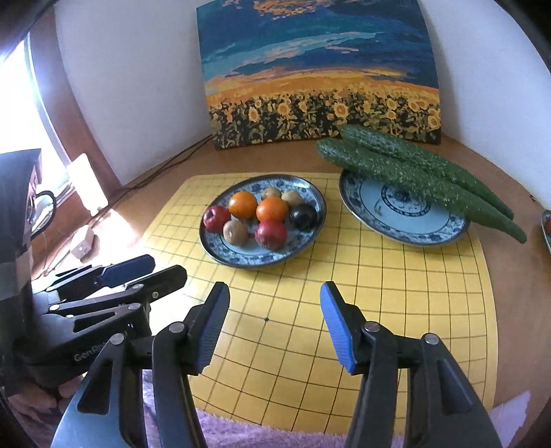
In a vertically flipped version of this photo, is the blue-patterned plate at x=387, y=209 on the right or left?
right
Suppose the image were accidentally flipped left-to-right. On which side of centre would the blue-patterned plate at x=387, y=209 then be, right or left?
left
